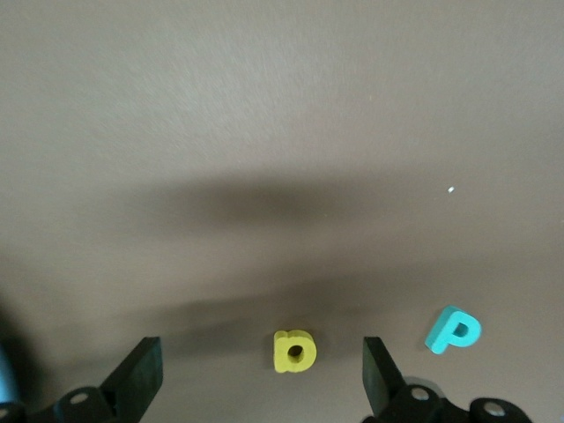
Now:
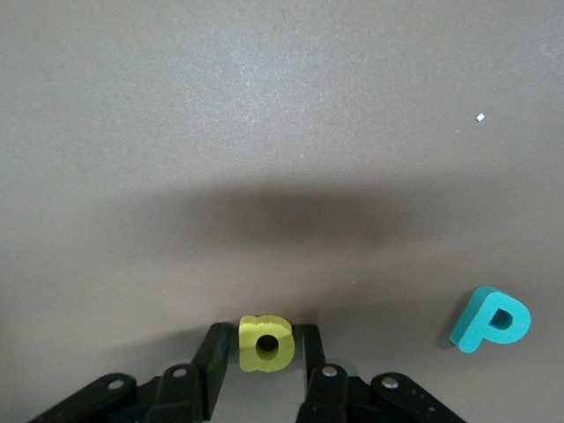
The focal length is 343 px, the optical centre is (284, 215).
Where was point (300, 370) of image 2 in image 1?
[318, 370]
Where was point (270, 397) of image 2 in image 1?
[294, 390]
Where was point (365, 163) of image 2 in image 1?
[370, 221]
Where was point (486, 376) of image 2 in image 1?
[450, 370]
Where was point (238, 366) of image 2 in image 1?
[274, 368]
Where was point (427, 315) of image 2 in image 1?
[410, 327]
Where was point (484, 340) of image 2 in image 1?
[449, 345]
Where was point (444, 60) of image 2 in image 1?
[427, 150]
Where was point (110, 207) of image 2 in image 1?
[179, 252]
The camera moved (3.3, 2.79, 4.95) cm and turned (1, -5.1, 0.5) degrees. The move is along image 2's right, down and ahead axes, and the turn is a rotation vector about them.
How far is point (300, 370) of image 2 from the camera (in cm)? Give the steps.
In image 1: (318, 370)
Lens distortion: small
Corrected for the turn = (318, 370) rotated by (-1, 5.1, -0.5) degrees = (351, 379)
Shift in x = 351 - 300 = 51 px
Pixels from centre = 351 - 284 = 67 px
Depth = (focal length · move right - pixels from centre · move ahead) / shift = (343 · 3.3 - 67 · 4.95) / 51 = (1131.9 - 331.65) / 51 = 800.25 / 51 = 15.7 cm
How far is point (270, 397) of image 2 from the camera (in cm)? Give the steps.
In image 1: (294, 390)
Lens distortion: small
Corrected for the turn = (294, 390) rotated by (-1, 5.1, -0.5) degrees = (327, 399)
Shift in x = 327 - 270 = 57 px
Pixels from centre = 327 - 284 = 43 px
Depth = (focal length · move right - pixels from centre · move ahead) / shift = (343 · 3.3 - 43 · 4.95) / 57 = (1131.9 - 212.85) / 57 = 919.05 / 57 = 16.1 cm
